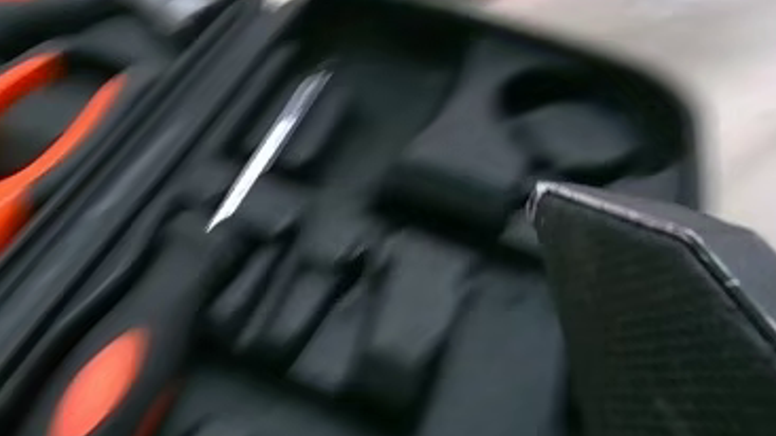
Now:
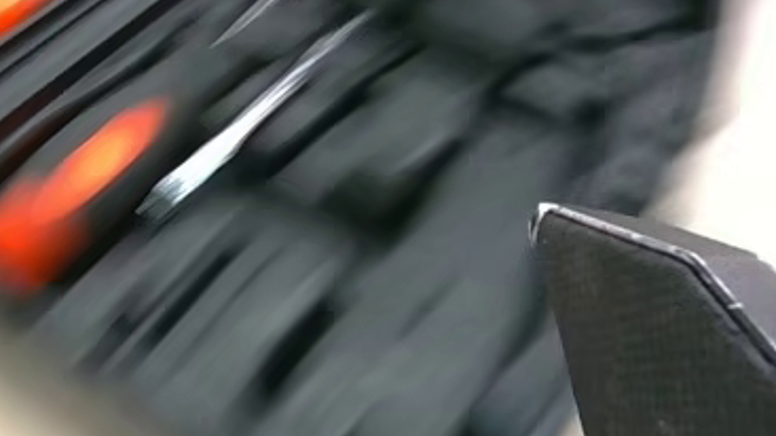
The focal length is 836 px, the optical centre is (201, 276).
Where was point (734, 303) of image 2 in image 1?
on the gripper
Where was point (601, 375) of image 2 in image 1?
on the gripper
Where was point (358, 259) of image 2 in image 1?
out of view
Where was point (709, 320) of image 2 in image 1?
on the gripper
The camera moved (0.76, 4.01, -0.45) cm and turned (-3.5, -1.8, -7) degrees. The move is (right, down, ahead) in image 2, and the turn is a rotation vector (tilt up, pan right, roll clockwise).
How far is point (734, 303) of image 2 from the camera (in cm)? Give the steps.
In image 1: it moves with the camera, so can't triangulate
Depth ≈ 6.7 cm
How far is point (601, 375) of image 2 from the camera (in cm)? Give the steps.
In image 1: it moves with the camera, so can't triangulate
Depth ≈ 8.6 cm
